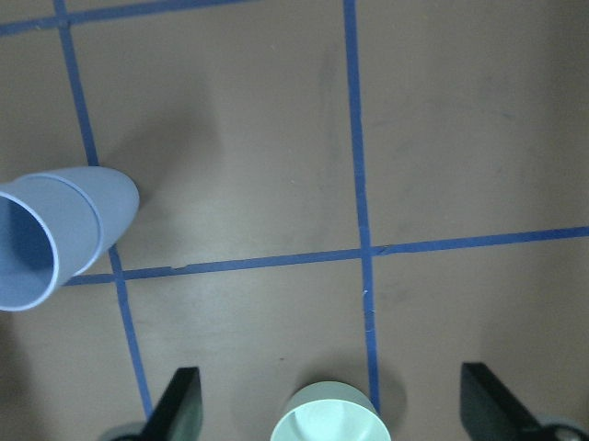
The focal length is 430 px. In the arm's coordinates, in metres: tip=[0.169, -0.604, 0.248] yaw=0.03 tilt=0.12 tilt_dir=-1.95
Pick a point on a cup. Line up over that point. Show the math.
Cup: at (64, 216)
Spot straight below the gripper: (322, 228)
Gap right in the picture ≈ -0.169 m
Gap up in the picture ≈ 0.038 m
Picture right, in the arm's axes = (cos(yaw), sin(yaw)) = (cos(0.03), sin(0.03)) = (1.000, 0.030)
Picture up, in the arm's axes = (-sin(yaw), cos(yaw)) = (-0.030, 1.000)
Move = gap right · picture right + gap up · picture up = -0.169 · (1.000, 0.030) + 0.038 · (-0.030, 1.000) = (-0.170, 0.033) m
Goal = tip + move = (0.169, -0.604) + (-0.170, 0.033) = (-0.001, -0.571) m
Distance to move = √((-0.170)² + 0.033²) = 0.173 m
Lined up to begin with (within 0.02 m)? 0.173 ≥ 0.02, so no
